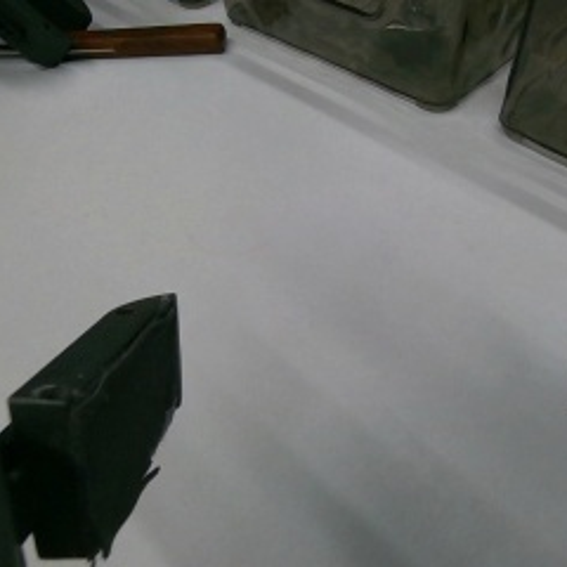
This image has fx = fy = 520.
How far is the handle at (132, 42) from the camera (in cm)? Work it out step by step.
Real size ~ 8.0 cm
Edges: (71, 45), (222, 38)
Size in pixels = sqrt((222 - 71)**2 + (45 - 38)**2) = 151 px
Distance from the camera = focal length * real size / size in pixels = 520 * 8.0 / 151 = 27.5 cm
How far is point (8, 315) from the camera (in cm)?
17.1
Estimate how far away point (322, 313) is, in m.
0.161
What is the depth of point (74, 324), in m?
0.166
